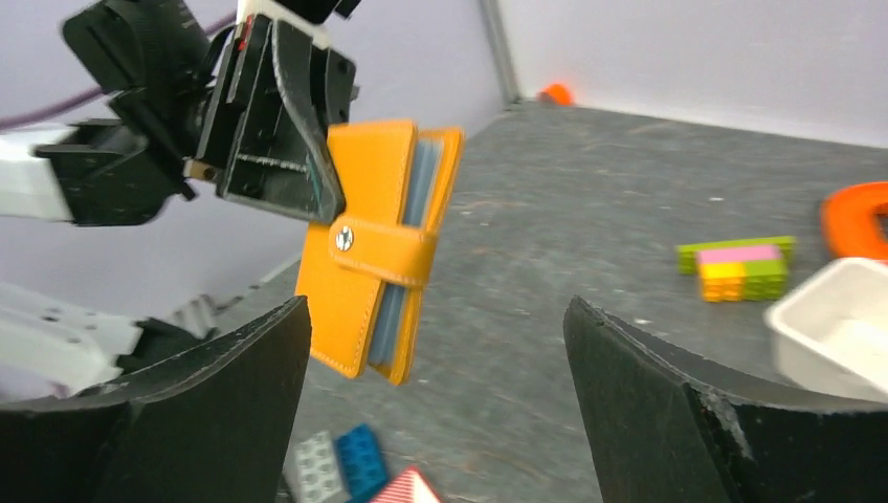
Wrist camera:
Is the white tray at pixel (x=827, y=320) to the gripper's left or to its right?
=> right
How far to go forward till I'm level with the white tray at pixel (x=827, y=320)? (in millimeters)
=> 106 millimeters
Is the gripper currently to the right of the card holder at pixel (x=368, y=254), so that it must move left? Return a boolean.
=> true
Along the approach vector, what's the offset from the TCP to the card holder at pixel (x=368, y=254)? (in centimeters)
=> 3.2 centimeters
